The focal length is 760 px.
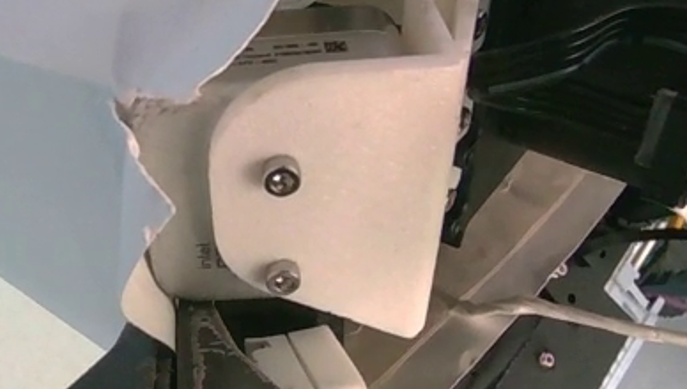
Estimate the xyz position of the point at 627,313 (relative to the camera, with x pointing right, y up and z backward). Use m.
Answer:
(0.172, -0.075, -0.517)

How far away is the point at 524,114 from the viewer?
6.42 inches

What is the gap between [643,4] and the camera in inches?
5.99

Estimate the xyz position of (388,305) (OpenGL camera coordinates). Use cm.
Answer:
(0.6, -1.7, -12.1)

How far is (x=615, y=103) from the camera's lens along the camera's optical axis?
0.514ft

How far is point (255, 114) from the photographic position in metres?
0.102

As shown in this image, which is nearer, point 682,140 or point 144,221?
point 144,221

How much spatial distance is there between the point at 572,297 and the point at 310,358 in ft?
1.295

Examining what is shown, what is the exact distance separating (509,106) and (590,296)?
0.364 metres

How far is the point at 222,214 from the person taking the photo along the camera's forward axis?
0.355ft

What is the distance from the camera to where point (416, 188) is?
0.111 metres

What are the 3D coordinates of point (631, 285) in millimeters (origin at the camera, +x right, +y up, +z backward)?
(177, -58, -525)

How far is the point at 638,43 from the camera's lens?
15.2 centimetres

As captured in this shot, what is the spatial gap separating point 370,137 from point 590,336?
0.419 m

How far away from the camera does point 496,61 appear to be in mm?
154

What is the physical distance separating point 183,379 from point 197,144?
0.110 feet

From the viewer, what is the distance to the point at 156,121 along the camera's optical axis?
0.107 m

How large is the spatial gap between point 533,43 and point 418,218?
58 millimetres

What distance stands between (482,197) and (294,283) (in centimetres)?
8.4
